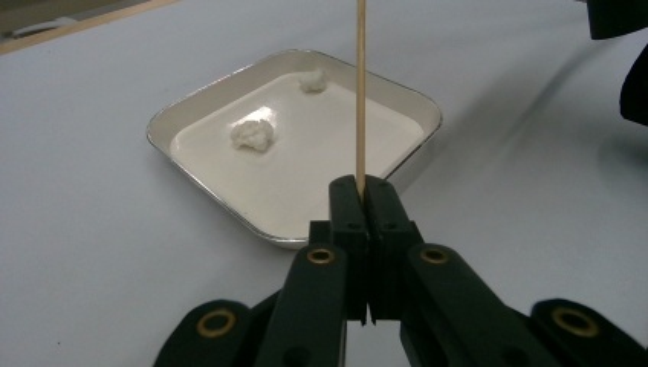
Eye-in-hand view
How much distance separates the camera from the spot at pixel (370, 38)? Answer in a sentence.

The spot at pixel (370, 38) appears at a camera distance of 0.332 m.

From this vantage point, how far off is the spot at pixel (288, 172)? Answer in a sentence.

The picture puts the spot at pixel (288, 172) at a depth of 0.204 m.

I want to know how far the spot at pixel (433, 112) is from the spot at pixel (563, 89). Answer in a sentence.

From the spot at pixel (433, 112) to the spot at pixel (563, 89) it is 0.129 m.

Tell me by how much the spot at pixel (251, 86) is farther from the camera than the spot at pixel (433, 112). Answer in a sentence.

Along the optical axis, the spot at pixel (251, 86) is offset behind the spot at pixel (433, 112) by 0.041 m.

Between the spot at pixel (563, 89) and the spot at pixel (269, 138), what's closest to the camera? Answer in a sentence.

When the spot at pixel (563, 89) and the spot at pixel (269, 138) are compared by distance to the camera, the closer is the spot at pixel (269, 138).

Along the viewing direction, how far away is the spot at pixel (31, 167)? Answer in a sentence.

The distance from the camera to the spot at pixel (31, 167) comes out to 0.212 m.

